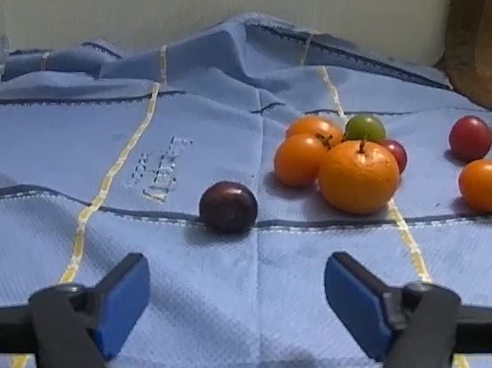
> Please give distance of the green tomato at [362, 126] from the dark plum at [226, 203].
11.7 cm
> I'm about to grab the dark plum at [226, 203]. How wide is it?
2.7 cm
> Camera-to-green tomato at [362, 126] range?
29.9 cm
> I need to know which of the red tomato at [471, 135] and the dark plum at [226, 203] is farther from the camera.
The red tomato
